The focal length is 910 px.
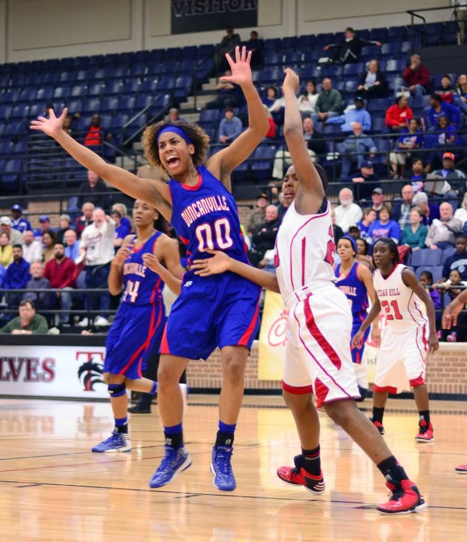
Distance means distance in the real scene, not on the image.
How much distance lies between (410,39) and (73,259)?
9.13 metres

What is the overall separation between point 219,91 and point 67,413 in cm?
1149

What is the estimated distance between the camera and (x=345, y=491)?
4.93 meters

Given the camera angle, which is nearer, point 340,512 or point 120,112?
point 340,512

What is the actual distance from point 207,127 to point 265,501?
597 inches

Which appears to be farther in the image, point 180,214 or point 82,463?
point 82,463

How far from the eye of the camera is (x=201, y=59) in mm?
22578

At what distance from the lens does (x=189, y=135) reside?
515 cm

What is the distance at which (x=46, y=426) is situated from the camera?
9.02 m

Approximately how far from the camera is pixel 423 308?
489 inches

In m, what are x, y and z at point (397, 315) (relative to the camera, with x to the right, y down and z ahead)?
(1.50, 0.41, 8.28)

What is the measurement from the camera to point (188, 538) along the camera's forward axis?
3.60 metres

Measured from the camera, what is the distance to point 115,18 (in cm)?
2500

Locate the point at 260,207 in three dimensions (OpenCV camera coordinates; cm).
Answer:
(45, -108, 1538)

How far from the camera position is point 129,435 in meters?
7.50

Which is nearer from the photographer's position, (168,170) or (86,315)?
(168,170)

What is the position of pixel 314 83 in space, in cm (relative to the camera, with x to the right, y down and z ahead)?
(164, -379, 1830)

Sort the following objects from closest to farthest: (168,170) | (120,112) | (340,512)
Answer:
(340,512) < (168,170) < (120,112)

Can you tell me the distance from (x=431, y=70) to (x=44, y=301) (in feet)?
29.6

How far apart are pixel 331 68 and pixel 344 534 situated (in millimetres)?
16494

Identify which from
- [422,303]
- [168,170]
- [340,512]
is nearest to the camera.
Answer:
[340,512]

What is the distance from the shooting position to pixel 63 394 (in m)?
13.1

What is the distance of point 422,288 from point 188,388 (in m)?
7.03
